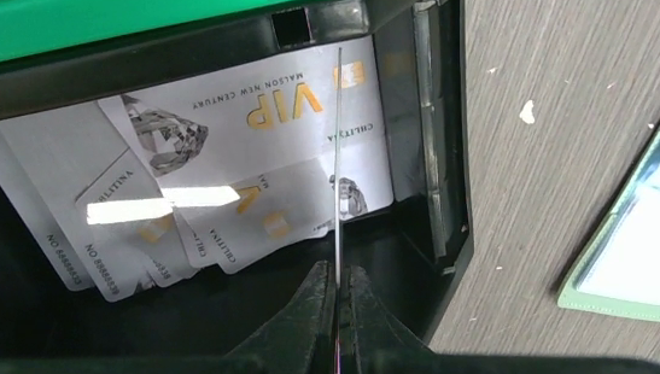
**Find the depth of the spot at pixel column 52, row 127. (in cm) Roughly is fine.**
17

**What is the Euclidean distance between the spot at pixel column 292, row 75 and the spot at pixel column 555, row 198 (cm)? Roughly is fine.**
14

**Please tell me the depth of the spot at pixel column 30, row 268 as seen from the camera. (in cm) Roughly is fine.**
19

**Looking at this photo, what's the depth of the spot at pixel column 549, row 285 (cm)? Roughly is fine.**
27

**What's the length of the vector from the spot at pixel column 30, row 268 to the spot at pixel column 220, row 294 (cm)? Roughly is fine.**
7

